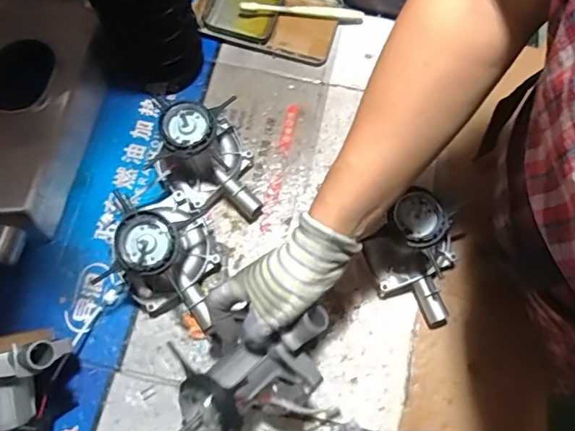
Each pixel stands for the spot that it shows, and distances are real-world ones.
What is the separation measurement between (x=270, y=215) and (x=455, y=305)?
24.7 cm

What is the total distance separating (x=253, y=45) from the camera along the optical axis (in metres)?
0.69

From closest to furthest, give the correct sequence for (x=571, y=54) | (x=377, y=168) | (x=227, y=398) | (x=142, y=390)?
(x=571, y=54) → (x=377, y=168) → (x=227, y=398) → (x=142, y=390)

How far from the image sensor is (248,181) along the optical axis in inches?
24.54

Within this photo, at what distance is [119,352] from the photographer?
0.56 meters

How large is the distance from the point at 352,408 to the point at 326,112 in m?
0.37

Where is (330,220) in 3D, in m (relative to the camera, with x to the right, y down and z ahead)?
(0.034, 0.004, 0.383)

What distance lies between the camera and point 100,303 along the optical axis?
1.859ft

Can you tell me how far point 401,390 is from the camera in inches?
21.28

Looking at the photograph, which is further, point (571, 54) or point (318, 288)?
point (318, 288)

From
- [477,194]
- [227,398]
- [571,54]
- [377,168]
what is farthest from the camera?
[477,194]

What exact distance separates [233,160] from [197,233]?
106mm

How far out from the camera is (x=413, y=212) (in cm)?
50.4

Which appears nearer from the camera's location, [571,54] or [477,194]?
[571,54]

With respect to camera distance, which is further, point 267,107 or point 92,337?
point 267,107

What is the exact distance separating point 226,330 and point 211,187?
0.664 feet

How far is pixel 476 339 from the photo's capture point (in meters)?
0.56

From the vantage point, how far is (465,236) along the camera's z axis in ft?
1.95

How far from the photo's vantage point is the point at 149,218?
499mm

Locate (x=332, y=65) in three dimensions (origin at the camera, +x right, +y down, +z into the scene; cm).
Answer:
(6.3, -21.2, 67.8)

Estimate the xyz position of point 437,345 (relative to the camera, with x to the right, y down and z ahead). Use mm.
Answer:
(172, 149, 556)

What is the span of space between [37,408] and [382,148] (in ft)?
1.38

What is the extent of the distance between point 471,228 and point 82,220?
1.586 ft
